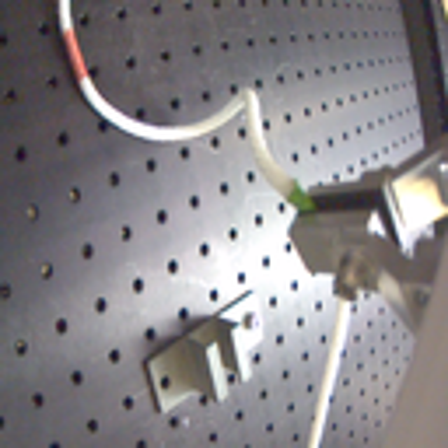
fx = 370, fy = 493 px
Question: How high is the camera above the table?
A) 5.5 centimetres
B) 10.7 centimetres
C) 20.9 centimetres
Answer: C

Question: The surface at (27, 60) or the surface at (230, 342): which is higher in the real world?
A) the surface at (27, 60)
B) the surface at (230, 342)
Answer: B

